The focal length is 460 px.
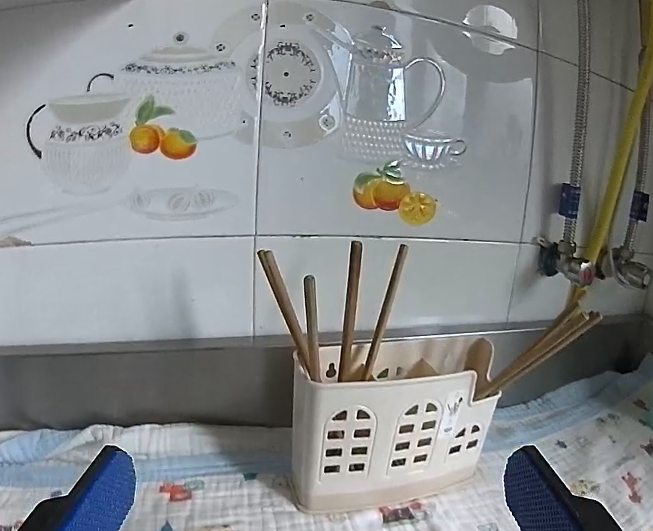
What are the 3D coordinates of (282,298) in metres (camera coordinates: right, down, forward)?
(-0.034, 0.026, 0.358)

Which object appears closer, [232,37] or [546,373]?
[232,37]

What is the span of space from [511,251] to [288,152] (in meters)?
0.307

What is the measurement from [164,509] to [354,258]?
282 mm

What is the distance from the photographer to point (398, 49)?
1.489 ft

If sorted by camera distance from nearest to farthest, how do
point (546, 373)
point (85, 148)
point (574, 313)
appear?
point (574, 313)
point (85, 148)
point (546, 373)

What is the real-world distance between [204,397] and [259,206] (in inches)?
8.17

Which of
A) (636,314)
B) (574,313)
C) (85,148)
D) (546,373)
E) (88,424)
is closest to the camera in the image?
(574,313)

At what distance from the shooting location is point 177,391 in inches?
17.94

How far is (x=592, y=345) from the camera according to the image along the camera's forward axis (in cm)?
61.9

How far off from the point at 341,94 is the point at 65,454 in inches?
18.40

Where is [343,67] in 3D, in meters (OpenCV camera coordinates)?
(0.018, -0.204, 0.444)

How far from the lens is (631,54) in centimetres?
54.0

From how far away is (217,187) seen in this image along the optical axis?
44.1 cm

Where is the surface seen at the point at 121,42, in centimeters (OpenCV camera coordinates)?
(-19.3, -21.9, 37.6)

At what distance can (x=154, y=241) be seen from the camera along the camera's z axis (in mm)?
436

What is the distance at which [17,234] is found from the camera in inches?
15.36

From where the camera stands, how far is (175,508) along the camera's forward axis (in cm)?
36.4

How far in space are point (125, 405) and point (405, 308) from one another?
1.096 feet

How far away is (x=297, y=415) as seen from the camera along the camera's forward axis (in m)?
0.378

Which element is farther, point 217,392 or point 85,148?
point 217,392

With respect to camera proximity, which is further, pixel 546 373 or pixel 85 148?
pixel 546 373

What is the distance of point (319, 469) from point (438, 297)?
0.861ft
